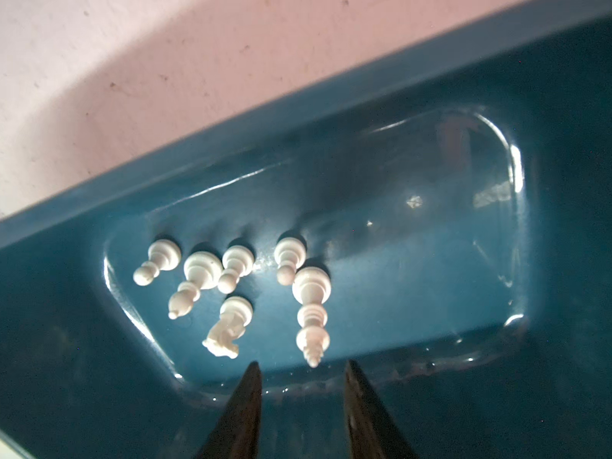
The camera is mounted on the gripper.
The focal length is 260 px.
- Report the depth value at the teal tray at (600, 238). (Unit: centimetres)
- About 9.1cm.
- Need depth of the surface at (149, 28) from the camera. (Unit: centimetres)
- About 9.7cm.
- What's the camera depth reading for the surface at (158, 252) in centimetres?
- About 12.8cm.
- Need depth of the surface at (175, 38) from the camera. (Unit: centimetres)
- About 9.8cm.
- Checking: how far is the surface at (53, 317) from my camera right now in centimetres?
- About 11.9cm.
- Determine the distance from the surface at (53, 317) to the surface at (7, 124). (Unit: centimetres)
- About 8.7cm.
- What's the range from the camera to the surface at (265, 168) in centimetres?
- About 11.4cm.
